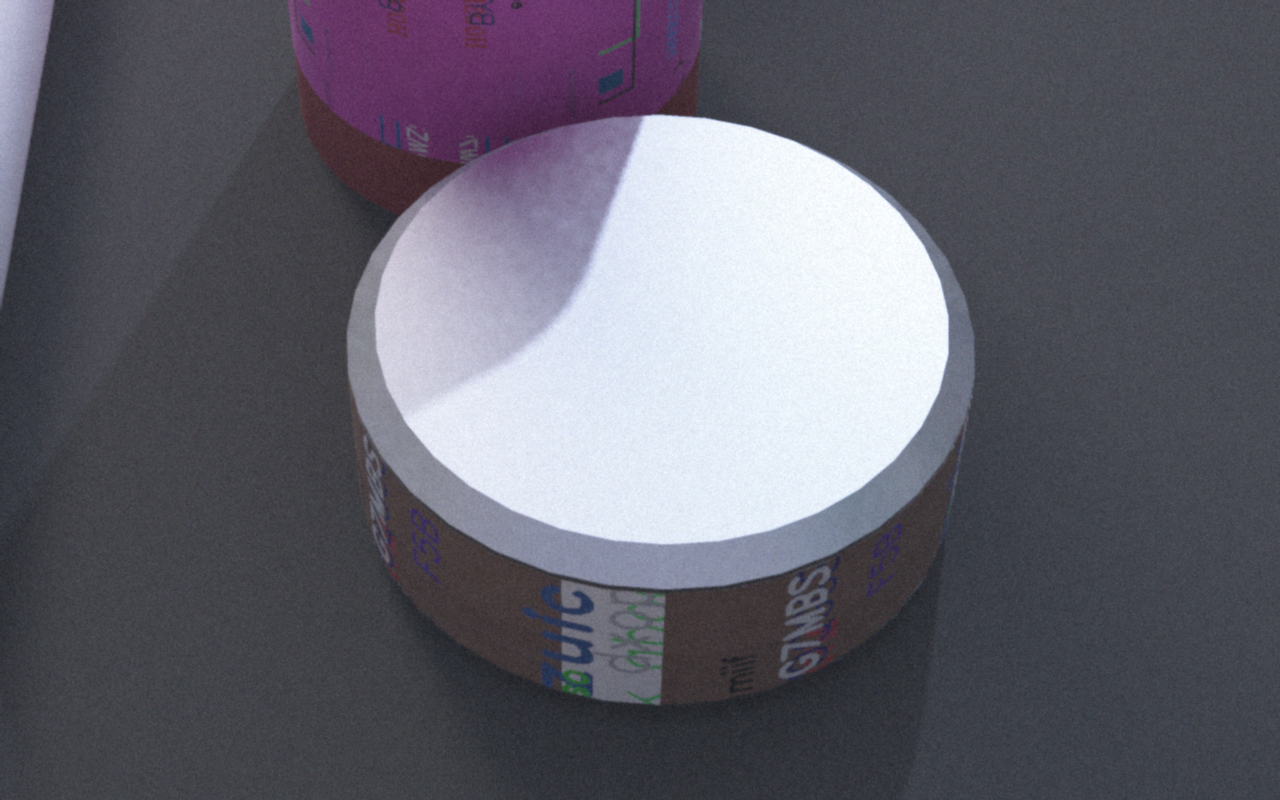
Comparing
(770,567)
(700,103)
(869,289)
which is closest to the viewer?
(770,567)

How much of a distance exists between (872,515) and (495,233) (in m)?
0.07

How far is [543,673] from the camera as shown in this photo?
33.8 centimetres

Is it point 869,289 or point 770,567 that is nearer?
point 770,567

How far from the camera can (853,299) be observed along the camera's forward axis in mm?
346

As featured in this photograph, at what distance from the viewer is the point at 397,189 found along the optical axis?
398mm

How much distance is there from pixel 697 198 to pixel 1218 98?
112 millimetres

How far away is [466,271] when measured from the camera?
34.7 cm

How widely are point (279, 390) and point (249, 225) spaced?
0.04 m

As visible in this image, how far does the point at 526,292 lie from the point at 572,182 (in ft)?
0.07

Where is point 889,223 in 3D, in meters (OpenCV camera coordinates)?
(0.035, -0.025, 0.355)

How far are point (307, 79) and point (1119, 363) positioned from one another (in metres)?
0.13

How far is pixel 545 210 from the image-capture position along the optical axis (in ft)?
1.17

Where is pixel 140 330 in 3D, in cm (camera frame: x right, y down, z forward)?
(-7.5, -1.0, 38.6)

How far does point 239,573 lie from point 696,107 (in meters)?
0.12

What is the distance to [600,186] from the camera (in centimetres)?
35.8

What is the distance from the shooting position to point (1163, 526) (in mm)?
366

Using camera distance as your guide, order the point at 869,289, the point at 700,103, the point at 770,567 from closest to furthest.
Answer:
the point at 770,567 < the point at 869,289 < the point at 700,103

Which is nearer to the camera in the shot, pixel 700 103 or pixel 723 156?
pixel 723 156

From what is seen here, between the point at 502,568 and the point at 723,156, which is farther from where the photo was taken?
the point at 723,156

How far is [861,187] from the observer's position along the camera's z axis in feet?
1.18

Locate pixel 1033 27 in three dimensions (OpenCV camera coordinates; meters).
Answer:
(0.067, -0.063, 0.434)

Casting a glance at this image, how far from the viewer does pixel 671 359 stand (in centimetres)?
33.8
